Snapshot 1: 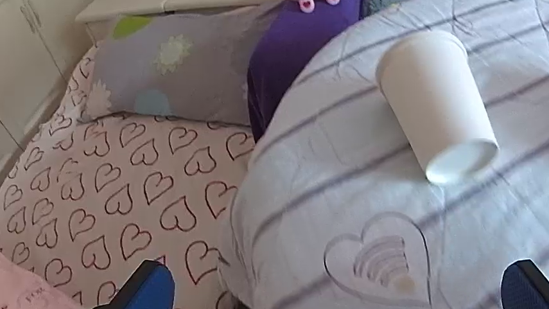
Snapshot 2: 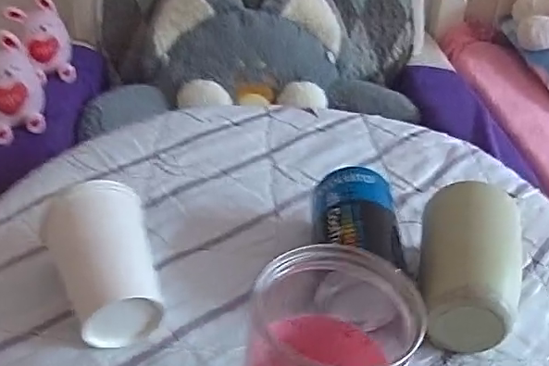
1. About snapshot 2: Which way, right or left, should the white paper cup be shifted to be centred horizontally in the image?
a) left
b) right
b)
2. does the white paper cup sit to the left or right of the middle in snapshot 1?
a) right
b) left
a)
